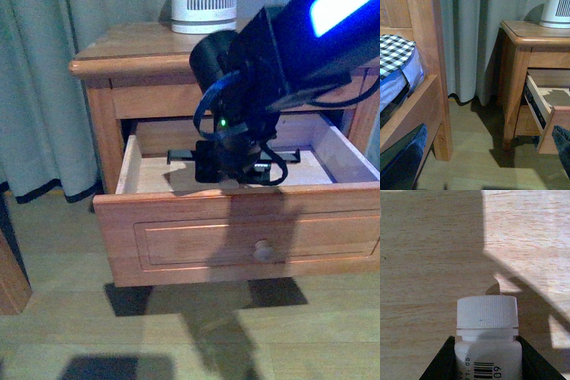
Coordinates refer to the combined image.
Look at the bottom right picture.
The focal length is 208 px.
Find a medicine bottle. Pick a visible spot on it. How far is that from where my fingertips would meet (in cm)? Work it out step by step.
Where the fingertips would meet: at (484, 344), depth: about 10.0 cm
Medicine bottle: at (488, 371), depth: about 7.8 cm
Ahead = object depth - fingertip depth = 7.8 - 10.0 = -2.2 cm
Right of the fingertips: about 0.0 cm
Down from the fingertips: about 0.5 cm
Distance = sqrt(ahead^2 + right^2 + down^2) = sqrt((-2.2)^2 + 0.0^2 + 0.5^2) = 2.3 cm
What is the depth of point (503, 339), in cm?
8.2
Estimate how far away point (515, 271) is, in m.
0.114
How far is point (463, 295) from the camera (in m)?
0.115
